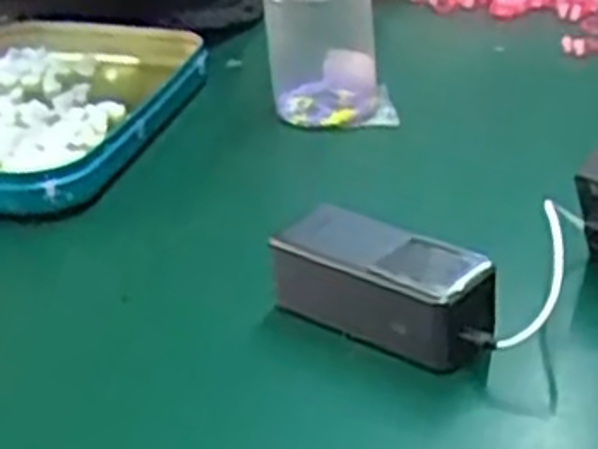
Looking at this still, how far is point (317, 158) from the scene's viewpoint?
953 mm

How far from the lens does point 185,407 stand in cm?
62.3

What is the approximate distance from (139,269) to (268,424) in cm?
19.1

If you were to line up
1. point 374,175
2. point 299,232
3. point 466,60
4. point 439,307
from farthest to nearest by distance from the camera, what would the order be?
point 466,60 → point 374,175 → point 299,232 → point 439,307

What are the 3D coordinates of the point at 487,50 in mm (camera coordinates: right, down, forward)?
(191, -177, 1139)

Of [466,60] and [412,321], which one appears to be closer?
[412,321]

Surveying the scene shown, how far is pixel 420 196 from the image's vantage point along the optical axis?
0.942 meters

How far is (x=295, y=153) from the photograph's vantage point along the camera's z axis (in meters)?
0.949

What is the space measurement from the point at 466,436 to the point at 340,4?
1.495 feet

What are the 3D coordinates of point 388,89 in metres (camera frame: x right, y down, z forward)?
(0.081, -0.122, 1.028)

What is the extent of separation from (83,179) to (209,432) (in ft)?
0.955

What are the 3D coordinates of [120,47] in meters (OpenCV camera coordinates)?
(-0.168, -0.169, 1.117)

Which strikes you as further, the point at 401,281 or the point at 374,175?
the point at 374,175

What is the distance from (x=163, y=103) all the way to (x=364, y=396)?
400 millimetres

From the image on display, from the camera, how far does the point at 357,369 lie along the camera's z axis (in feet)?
2.145

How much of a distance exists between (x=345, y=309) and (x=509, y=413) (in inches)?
4.69

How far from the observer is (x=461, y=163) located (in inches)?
38.77

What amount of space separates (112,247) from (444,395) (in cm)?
28.7

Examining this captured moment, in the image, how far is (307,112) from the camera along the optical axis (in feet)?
3.185

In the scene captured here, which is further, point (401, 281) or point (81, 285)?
point (81, 285)

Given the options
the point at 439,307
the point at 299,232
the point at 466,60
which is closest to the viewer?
the point at 439,307

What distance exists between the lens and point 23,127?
3.250 feet

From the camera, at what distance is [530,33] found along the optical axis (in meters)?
1.174
